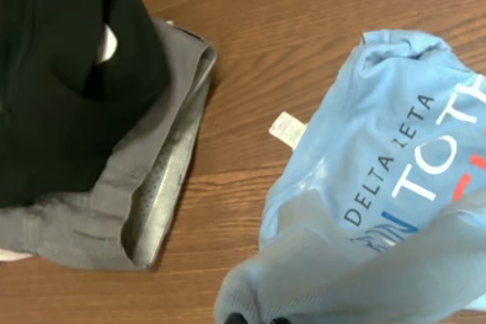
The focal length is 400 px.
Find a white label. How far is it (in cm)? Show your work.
Location: (288, 129)
Edge pixels: (275, 120), (300, 137)
Apparent span = √((300 − 275)² + (137 − 120)²) = 30 px
True span ≈ 3.2 cm
Distance = focal length × true span / apparent span = 400 × 3.2 / 30 = 42.7 cm
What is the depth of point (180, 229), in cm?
42.0
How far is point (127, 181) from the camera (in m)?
0.355
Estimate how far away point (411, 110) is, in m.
0.350
